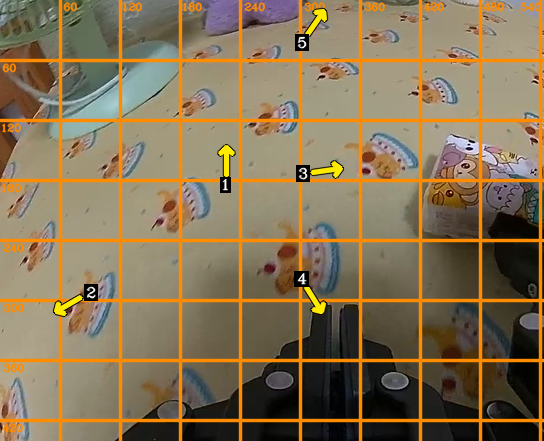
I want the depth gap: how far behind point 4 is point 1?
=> 0.110 m.
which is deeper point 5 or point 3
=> Looks like point 5.
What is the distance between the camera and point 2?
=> 0.167 m.
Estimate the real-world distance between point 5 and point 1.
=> 0.278 m
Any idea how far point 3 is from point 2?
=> Somewhere around 0.185 m.
